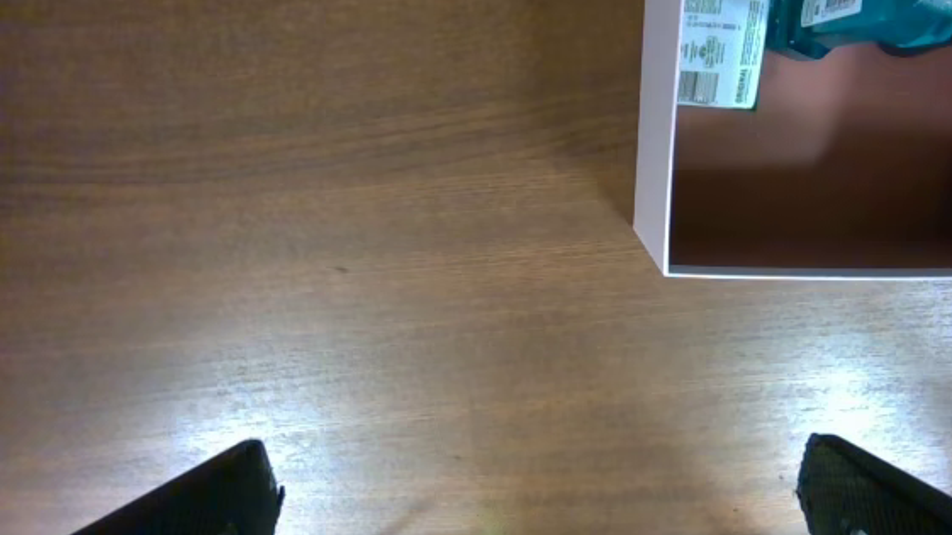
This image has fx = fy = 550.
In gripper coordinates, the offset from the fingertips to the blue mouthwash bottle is 4.9 inches right, 2.8 inches up and 5.5 inches forward.
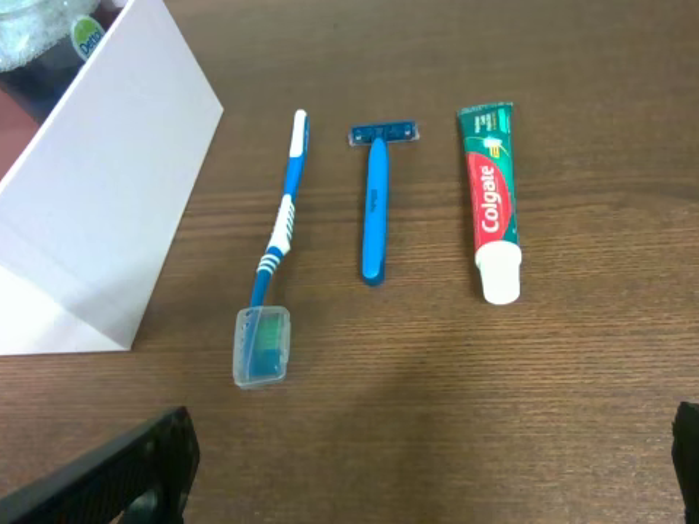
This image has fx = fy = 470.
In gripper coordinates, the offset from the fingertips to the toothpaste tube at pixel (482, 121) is 1.4 inches right, 1.2 inches up and 8.7 inches forward.
